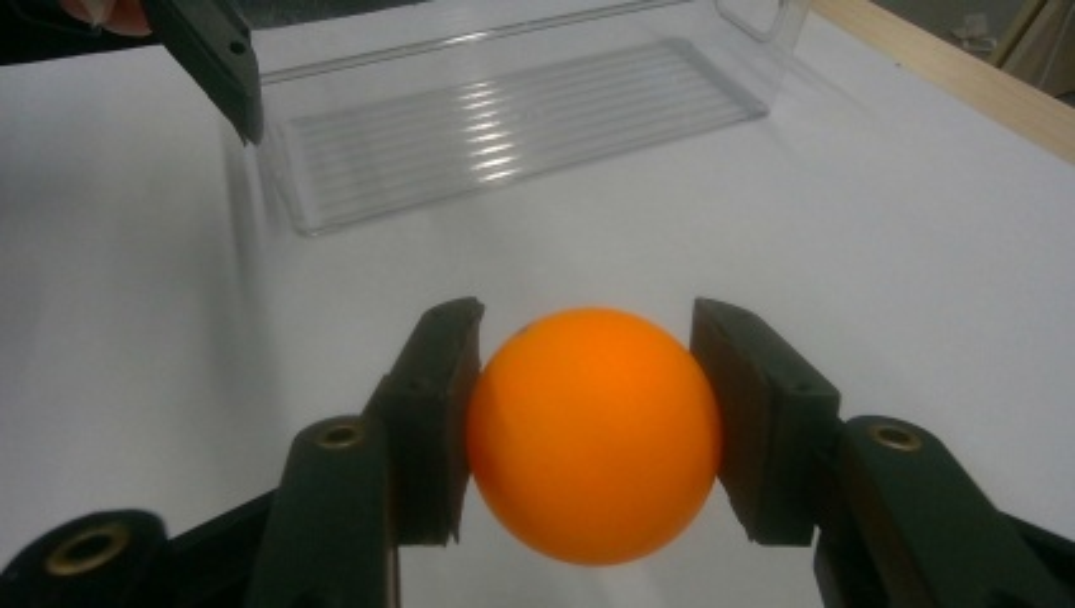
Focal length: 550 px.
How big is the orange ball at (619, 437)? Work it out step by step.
True size ≈ 3.3 cm
Edges: (467, 437), (721, 437)
Apparent size = 721 − 467 = 254 px
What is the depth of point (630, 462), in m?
0.062
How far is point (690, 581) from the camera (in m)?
0.156
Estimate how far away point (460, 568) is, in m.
0.157
